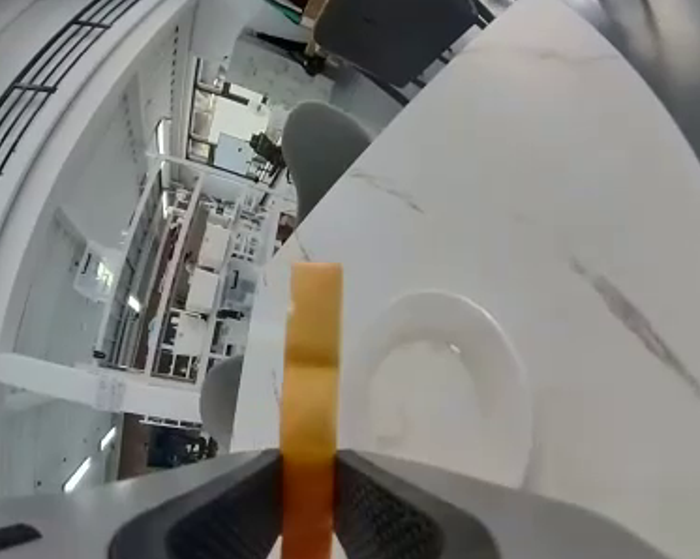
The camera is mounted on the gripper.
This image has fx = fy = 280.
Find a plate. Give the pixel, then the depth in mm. (458, 389), 136mm
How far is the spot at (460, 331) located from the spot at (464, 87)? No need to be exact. around 187mm
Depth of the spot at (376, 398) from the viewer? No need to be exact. around 187mm
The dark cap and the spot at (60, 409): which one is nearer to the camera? This image doesn't seem to have a dark cap in it.
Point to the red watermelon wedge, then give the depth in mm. No red watermelon wedge in view, so I can't say.
